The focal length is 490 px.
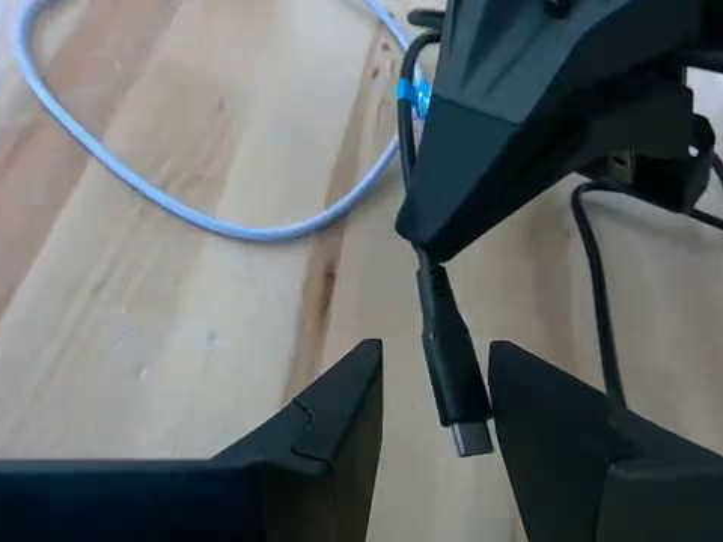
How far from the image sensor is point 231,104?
0.646 ft

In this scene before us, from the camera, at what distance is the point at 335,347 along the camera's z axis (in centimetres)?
15.8

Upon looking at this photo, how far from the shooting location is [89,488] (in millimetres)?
36

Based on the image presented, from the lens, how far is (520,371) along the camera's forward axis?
0.283 ft

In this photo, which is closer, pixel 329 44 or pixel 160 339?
pixel 160 339

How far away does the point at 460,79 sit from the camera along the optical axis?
112 millimetres

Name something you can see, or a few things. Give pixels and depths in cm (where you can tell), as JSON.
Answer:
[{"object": "white cable", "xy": [127, 172]}, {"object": "plug", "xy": [470, 437], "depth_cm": 9.5}]

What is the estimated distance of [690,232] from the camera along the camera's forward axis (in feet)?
0.762

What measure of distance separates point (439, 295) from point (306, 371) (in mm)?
59

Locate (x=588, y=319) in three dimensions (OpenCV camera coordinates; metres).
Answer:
(0.091, 0.020, 0.189)

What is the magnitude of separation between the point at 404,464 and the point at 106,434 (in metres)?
0.082

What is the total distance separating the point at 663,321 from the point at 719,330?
0.031 m

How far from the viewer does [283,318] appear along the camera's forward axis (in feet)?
0.519

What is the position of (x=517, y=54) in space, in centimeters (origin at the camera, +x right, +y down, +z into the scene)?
(3.4, -4.7, 10.5)

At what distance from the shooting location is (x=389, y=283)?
174mm

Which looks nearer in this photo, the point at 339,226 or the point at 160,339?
the point at 160,339

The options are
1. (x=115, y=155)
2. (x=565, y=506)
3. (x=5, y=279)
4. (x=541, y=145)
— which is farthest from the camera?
(x=115, y=155)

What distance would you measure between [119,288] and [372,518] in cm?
10.0
